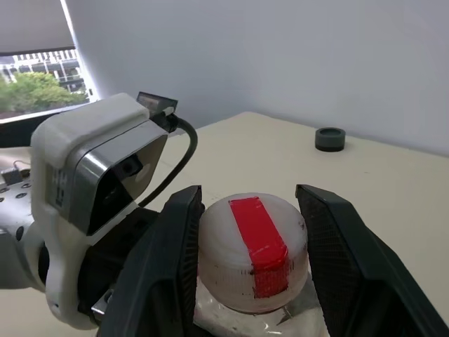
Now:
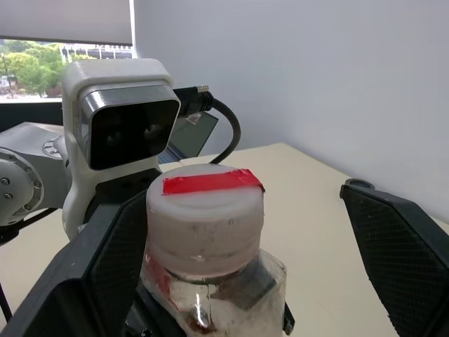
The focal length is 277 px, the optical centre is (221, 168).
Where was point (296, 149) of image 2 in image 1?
[261, 114]
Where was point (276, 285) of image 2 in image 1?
moved
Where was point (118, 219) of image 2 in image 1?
on the gripper
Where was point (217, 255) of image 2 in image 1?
moved
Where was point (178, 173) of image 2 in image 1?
moved
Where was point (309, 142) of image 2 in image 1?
[272, 104]
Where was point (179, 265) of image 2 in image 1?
moved
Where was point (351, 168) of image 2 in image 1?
[316, 120]
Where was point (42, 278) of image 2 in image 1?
on the gripper
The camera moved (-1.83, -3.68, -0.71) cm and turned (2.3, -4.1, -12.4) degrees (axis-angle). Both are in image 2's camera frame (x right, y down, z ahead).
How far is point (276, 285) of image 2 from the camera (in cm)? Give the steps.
Match in image 1: it moved, so can't triangulate
Estimated depth ≈ 9.4 cm
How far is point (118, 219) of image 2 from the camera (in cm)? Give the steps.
Match in image 1: it moves with the camera, so can't triangulate
Estimated depth ≈ 7.2 cm
